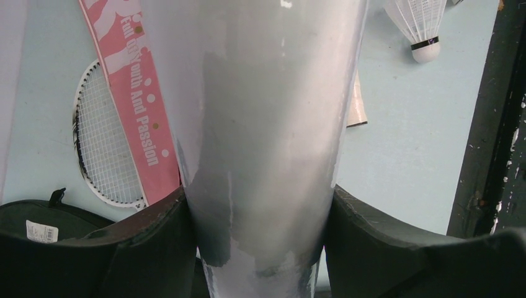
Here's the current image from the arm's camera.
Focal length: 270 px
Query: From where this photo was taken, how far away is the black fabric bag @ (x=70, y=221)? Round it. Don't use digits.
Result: Forty-two centimetres.
